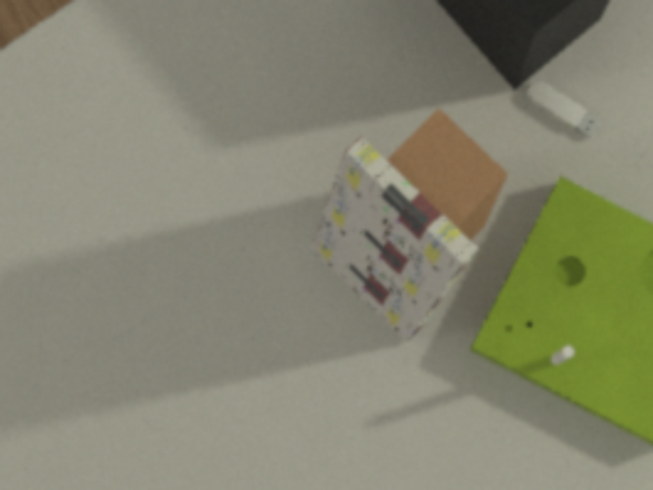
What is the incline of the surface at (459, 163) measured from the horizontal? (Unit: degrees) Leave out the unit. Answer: 0
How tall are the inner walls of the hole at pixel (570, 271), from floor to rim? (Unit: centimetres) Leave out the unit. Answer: 0.7
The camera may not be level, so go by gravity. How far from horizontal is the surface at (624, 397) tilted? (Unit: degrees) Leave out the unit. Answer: 0
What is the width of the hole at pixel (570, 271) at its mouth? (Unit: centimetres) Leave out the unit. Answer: 2.0
